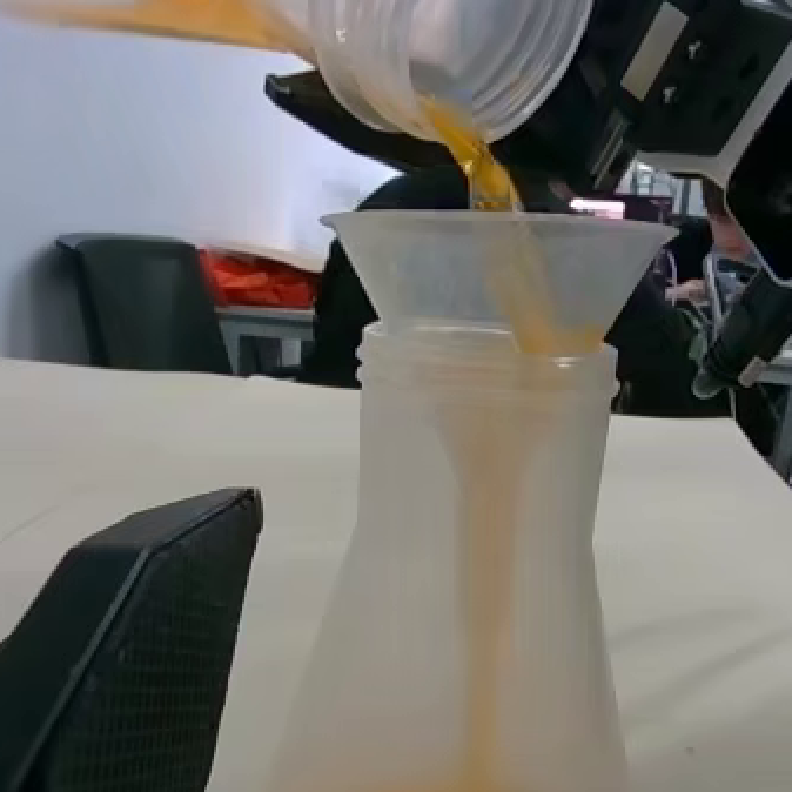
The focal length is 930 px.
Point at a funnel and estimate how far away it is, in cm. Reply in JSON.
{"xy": [433, 266], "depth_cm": 13.3}
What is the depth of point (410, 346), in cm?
13.8
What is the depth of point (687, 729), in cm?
32.5
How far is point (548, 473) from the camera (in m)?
0.146
